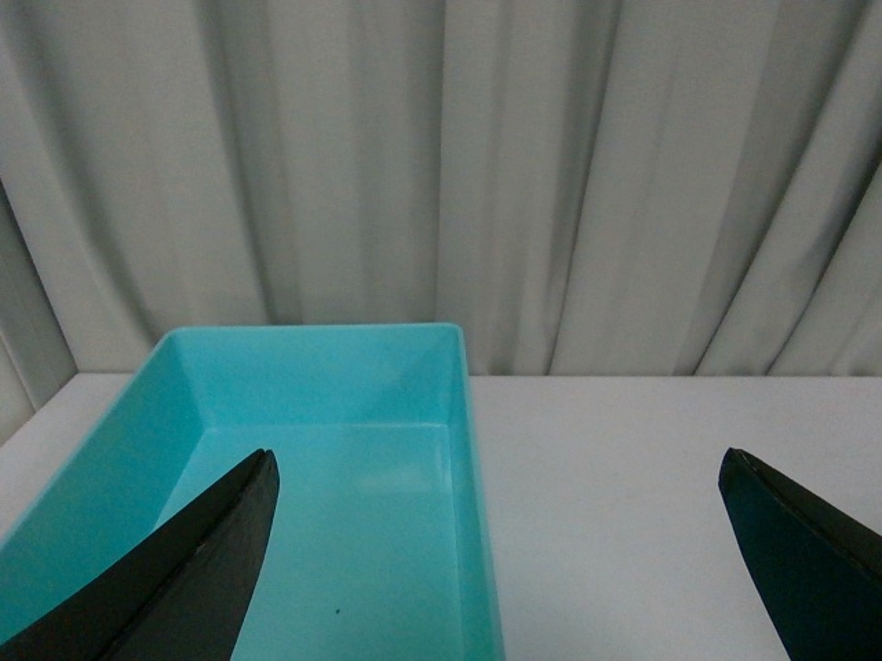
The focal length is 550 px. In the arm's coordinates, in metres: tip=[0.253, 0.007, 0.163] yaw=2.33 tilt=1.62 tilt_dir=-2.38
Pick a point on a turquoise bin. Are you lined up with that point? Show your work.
Turquoise bin: at (470, 457)
Going straight down, the gripper lands: below the picture
Gap right in the picture ≈ 0.012 m
Gap up in the picture ≈ 0.172 m
Picture right, in the arm's axes = (cos(yaw), sin(yaw)) = (cos(2.33), sin(2.33)) = (-0.688, 0.725)
Picture up, in the arm's axes = (-sin(yaw), cos(yaw)) = (-0.725, -0.688)
Move = gap right * picture right + gap up * picture up = 0.012 * (-0.688, 0.725) + 0.172 * (-0.725, -0.688) = (-0.133, -0.110) m
Goal = tip + move = (0.253, 0.007) + (-0.133, -0.110) = (0.120, -0.103) m
Length of the move = sqrt((-0.133)^2 + (-0.110)^2) = 0.173 m
Lined up (within 0.02 m)? 0.173 >= 0.02, so no
